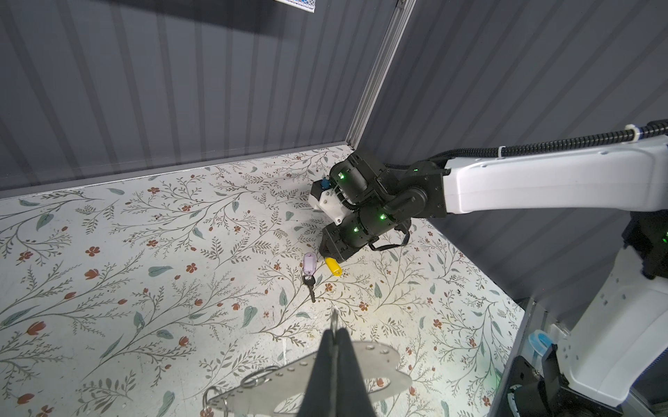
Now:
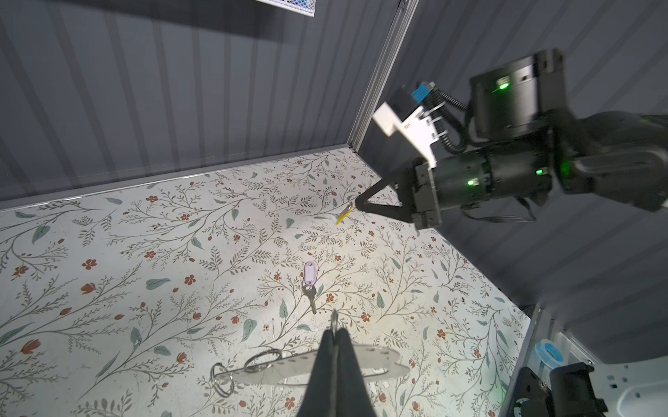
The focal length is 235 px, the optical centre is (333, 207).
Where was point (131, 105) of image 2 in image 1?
[134, 97]
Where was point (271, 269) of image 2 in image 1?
[271, 259]
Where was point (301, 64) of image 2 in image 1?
[300, 61]
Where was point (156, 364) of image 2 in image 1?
[158, 347]
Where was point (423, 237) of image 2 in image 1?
[420, 232]
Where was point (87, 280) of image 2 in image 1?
[91, 266]
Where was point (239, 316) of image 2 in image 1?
[239, 303]
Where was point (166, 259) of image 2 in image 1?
[168, 248]
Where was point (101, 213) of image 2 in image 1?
[103, 203]
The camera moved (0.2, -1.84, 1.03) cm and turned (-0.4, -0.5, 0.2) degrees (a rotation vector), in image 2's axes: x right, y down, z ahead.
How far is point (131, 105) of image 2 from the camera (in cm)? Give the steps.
Same point in image 1: (134, 97)
Lens distortion: small
With the camera's turn undone = (134, 97) rotated by (0.4, 0.5, -0.2) degrees = (136, 96)
Disparity in y = 96 - 105 = -9 px, too small to triangulate
Depth ≈ 42.5 cm
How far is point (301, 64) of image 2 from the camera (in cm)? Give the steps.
Same point in image 1: (300, 61)
Lens distortion: small, but non-square pixels can throw off triangulation
Depth ≈ 58.5 cm
